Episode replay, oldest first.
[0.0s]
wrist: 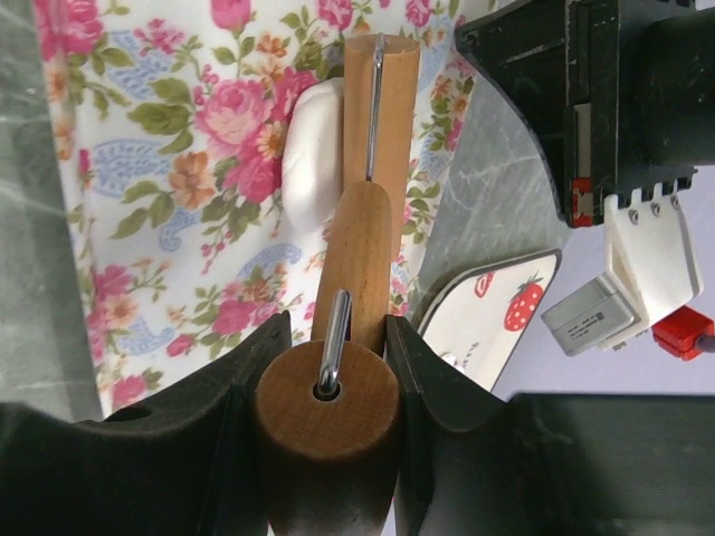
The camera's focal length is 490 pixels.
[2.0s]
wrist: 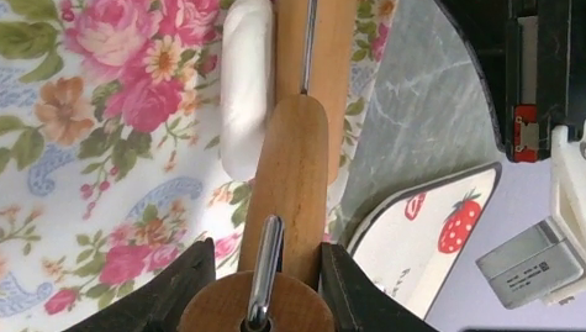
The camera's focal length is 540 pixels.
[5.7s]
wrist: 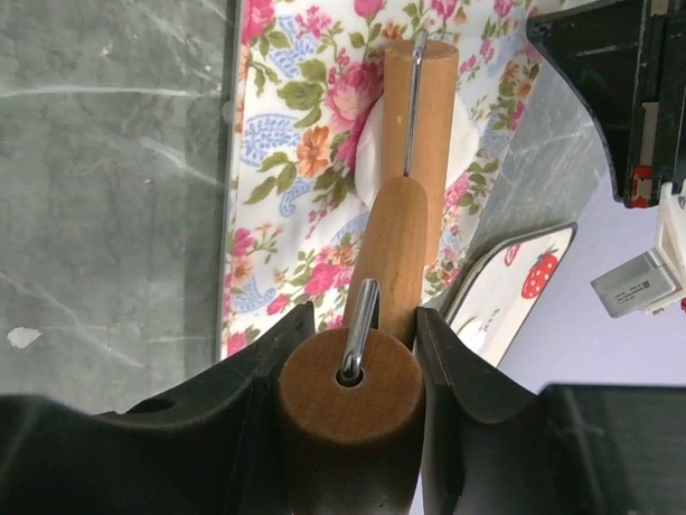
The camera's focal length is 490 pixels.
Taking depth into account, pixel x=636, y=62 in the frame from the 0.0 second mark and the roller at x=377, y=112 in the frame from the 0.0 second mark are 9.9 cm apart.
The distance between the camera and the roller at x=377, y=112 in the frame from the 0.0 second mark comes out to 20.1 cm.
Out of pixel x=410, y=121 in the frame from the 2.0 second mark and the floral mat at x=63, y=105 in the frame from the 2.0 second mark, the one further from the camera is pixel x=410, y=121 in the frame from the 2.0 second mark.
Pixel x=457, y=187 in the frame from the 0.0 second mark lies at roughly 35.5 cm from the camera.
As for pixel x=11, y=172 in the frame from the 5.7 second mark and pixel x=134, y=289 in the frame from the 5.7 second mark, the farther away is pixel x=134, y=289 in the frame from the 5.7 second mark.
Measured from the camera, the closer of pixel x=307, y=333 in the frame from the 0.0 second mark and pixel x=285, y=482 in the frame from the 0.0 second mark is pixel x=285, y=482 in the frame from the 0.0 second mark.
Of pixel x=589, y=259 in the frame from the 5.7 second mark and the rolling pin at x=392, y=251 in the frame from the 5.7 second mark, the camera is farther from pixel x=589, y=259 in the frame from the 5.7 second mark.
